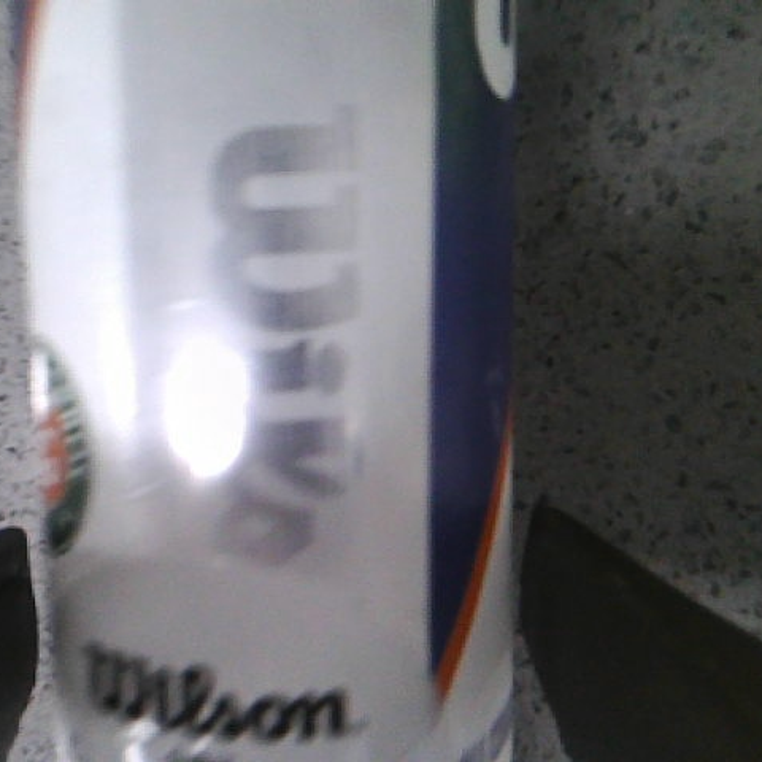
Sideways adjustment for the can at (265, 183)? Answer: left 0.2 cm
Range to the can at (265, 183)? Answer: 7.3 cm
